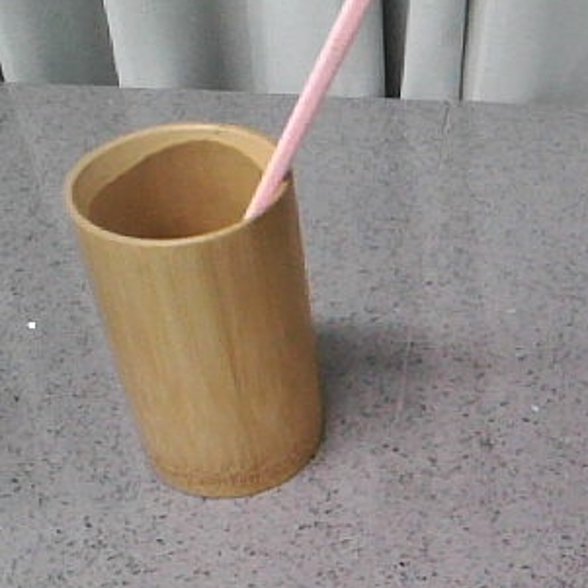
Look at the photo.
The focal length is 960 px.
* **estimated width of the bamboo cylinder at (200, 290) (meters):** 0.074
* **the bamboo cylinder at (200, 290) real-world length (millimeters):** 146
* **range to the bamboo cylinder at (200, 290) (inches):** 12.6
